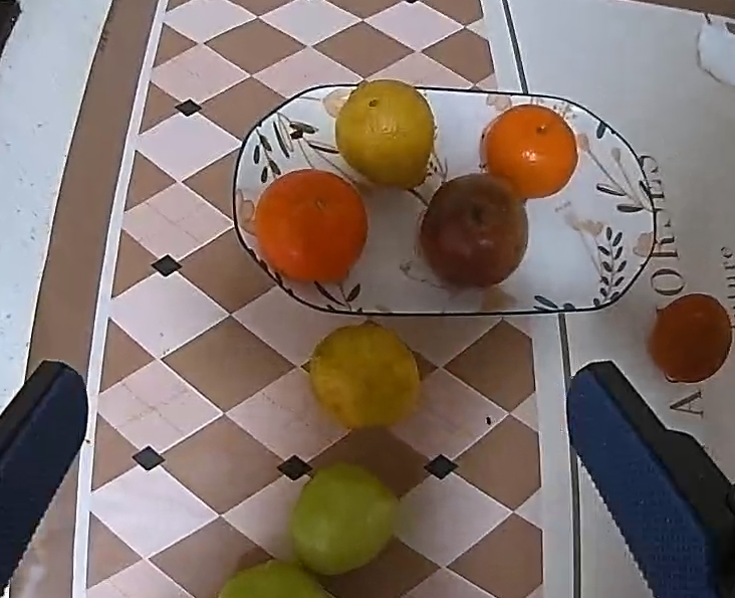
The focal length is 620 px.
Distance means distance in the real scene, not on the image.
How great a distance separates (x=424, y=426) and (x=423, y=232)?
0.11 m

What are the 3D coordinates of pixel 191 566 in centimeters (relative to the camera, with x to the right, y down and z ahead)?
(-9.4, 15.3, 31.2)

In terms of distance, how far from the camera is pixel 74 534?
0.31 meters

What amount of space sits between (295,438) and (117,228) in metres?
0.17

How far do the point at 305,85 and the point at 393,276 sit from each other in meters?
0.16

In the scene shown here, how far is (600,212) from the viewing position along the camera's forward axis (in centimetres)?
39.7

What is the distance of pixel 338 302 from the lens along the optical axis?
1.157 ft

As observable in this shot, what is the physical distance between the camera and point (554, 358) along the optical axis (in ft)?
1.22

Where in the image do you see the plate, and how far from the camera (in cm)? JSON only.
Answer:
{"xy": [617, 281], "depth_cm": 36.6}

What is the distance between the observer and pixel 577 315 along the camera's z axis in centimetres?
38.2

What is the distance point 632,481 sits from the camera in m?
0.09

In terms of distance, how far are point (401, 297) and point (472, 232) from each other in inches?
2.36

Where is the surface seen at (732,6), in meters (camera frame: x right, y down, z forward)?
(0.388, -0.280, 0.503)

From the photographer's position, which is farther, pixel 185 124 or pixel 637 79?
pixel 637 79

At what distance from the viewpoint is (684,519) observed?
75 millimetres

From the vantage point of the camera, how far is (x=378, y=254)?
0.37m

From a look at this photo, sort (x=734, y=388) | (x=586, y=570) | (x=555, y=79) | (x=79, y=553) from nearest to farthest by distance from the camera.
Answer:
1. (x=79, y=553)
2. (x=586, y=570)
3. (x=734, y=388)
4. (x=555, y=79)

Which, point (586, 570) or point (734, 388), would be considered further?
point (734, 388)
